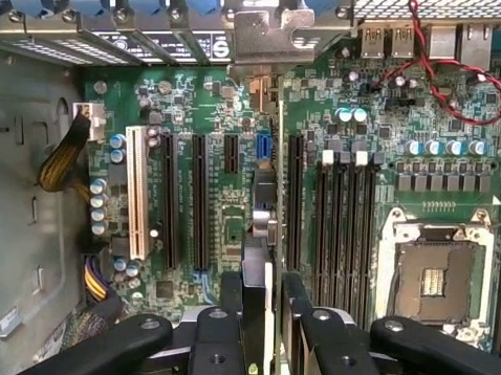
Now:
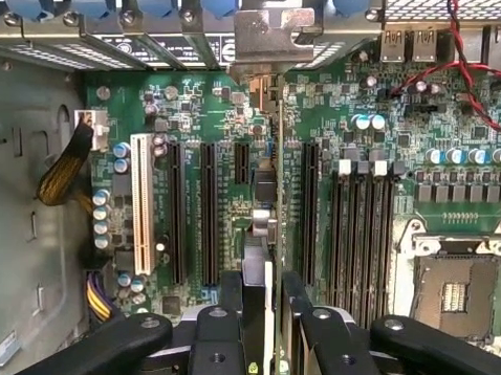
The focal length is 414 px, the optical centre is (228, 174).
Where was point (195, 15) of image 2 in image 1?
[181, 12]
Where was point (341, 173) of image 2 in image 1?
[324, 163]
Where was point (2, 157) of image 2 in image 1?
[5, 145]
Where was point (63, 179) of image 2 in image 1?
[62, 166]
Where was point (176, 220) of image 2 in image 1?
[169, 208]
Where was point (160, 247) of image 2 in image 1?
[154, 234]
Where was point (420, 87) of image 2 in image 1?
[399, 82]
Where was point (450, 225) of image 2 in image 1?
[428, 213]
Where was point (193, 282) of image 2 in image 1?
[185, 267]
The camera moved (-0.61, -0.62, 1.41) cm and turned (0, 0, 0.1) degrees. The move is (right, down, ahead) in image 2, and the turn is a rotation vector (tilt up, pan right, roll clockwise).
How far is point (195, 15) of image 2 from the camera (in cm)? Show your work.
In image 1: (181, 12)
Lens distortion: small
Without the rotation = (181, 12) rotated by (0, 0, -0.1) degrees = (181, 12)
Shift in x = 181 − 195 = -14 px
Pixels from centre = 181 − 228 = -47 px
Depth = (focal length × move right − pixels from centre × move ahead) / shift = (414 × (-0.61) − (-47) × 1.41) / (-14) = (-252.54 − (-66.27)) / (-14) = -186.27 / (-14) = 13.3 cm
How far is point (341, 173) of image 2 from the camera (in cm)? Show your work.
In image 1: (324, 163)
Lens distortion: small
Without the rotation = (324, 163) rotated by (0, 0, -0.1) degrees = (324, 163)
Shift in x = 324 − 341 = -17 px
Pixels from centre = 324 − 228 = 96 px
Depth = (focal length × move right − pixels from centre × move ahead) / shift = (414 × (-0.61) − 96 × 1.41) / (-17) = (-252.54 − 135.36) / (-17) = -387.9 / (-17) = 22.8 cm
